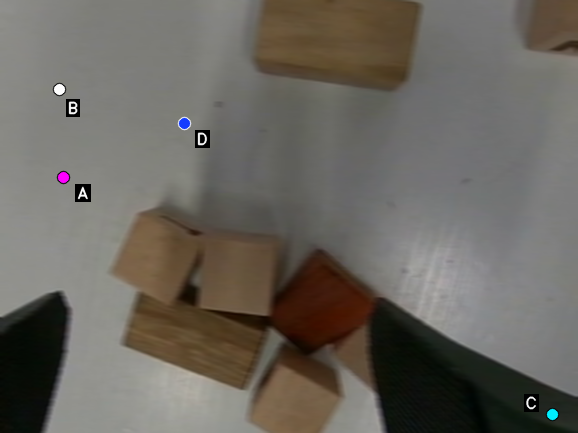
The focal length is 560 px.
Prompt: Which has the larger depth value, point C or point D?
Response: Point D

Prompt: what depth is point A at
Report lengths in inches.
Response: 9.9 inches

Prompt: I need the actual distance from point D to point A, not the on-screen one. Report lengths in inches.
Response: 2.4 inches

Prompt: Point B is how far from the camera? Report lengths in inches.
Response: 9.7 inches

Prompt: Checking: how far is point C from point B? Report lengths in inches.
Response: 9.2 inches

